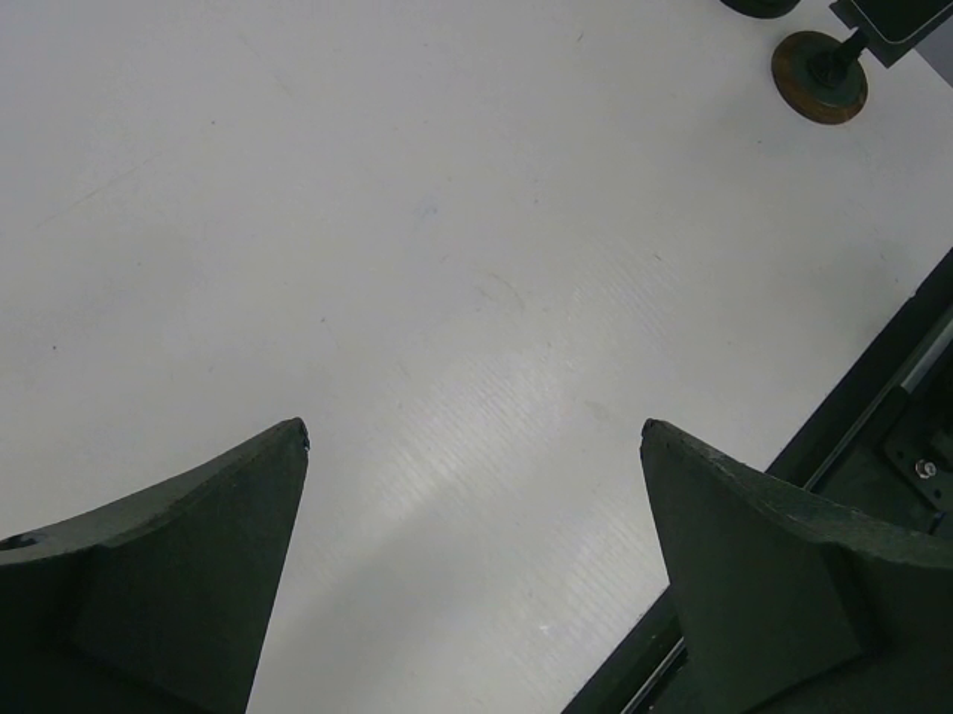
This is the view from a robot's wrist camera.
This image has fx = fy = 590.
lateral offset of the black strip at pixel [636, 658] from the gripper fingers?
Options: left by 103 mm | right by 103 mm
Answer: right by 103 mm
find the forward offset of the black strip at pixel [636, 658] from the fingertips along the gripper's axis
Measure in mm.
Answer: 10 mm
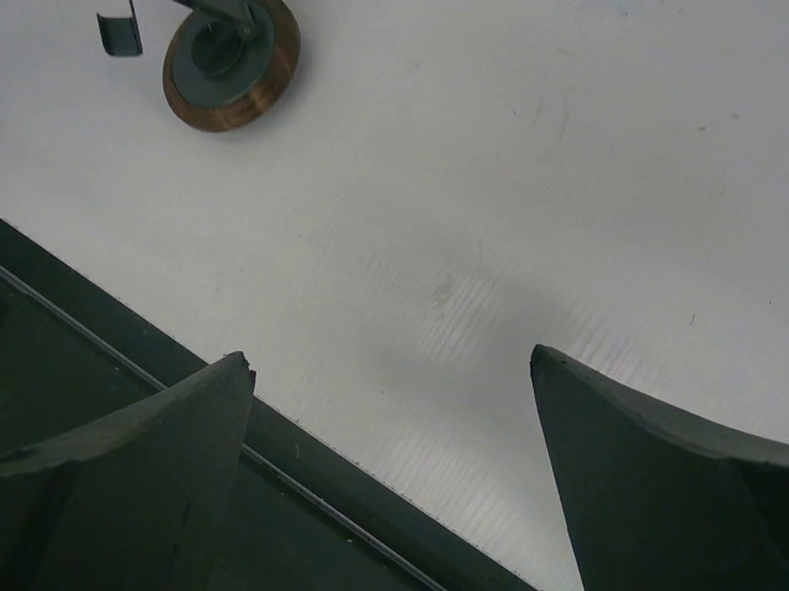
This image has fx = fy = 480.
lateral offset of the brown disc from the gripper fingers?
Options: left by 88 mm | right by 88 mm
Answer: left by 88 mm
find the forward offset of the brown disc from the fingertips along the gripper's axis
Options: 58 mm | 185 mm | 331 mm | 104 mm
Answer: 185 mm
